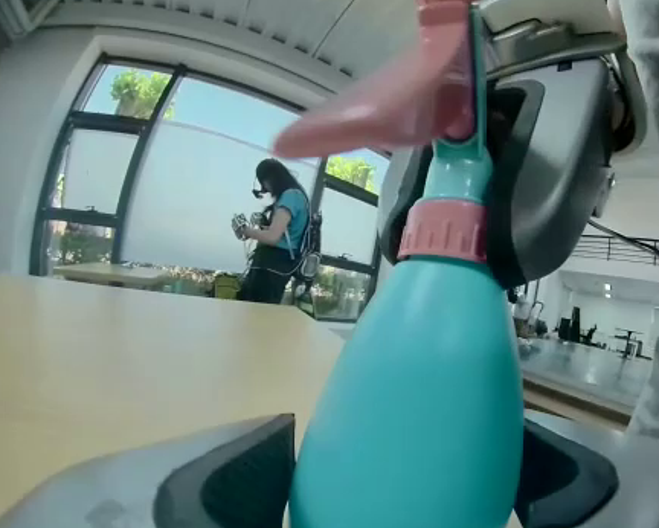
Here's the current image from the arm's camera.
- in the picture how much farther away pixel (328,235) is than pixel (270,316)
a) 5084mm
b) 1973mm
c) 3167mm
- b
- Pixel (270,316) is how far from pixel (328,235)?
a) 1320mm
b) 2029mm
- b
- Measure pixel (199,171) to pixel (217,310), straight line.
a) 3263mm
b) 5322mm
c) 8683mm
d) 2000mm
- d
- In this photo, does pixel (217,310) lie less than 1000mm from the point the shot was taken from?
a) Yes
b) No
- a
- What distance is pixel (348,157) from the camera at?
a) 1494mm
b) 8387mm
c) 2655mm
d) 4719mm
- c
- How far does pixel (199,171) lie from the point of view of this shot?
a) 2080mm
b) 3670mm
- a
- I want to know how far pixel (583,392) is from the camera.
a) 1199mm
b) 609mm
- a
